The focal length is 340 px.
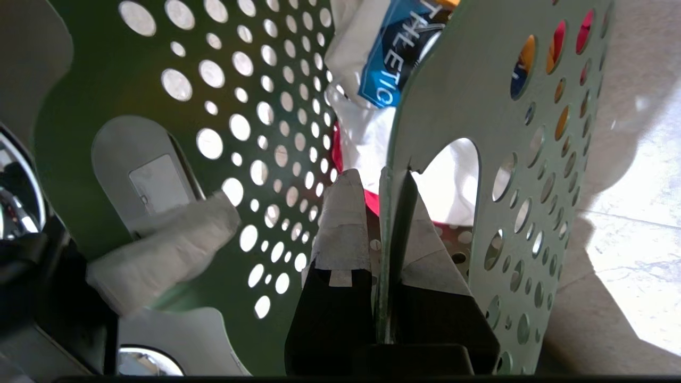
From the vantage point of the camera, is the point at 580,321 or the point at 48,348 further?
the point at 580,321

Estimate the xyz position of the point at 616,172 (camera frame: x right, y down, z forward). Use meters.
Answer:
(0.292, -0.018, 0.359)

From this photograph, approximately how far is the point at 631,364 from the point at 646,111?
0.361 meters

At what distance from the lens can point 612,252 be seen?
15.97 inches

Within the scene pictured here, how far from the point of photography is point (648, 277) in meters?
0.396

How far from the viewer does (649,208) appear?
35.7 cm

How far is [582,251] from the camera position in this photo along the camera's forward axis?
428 millimetres

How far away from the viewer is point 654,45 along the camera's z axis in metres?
0.293

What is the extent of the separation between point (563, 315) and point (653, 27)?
37.9cm

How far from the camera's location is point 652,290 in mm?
401

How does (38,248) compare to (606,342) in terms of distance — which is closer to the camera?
(38,248)

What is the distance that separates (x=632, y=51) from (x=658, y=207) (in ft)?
0.546

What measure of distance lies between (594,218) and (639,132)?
114 millimetres

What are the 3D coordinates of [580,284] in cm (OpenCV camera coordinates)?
(32.0, 12.8, 45.1)

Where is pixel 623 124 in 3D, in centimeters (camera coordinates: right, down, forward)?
(27.9, -6.4, 33.4)

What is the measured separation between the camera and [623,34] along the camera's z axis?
0.300 meters

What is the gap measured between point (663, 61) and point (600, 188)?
0.137 metres

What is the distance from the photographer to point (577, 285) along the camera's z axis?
454 millimetres

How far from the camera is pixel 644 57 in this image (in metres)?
0.300
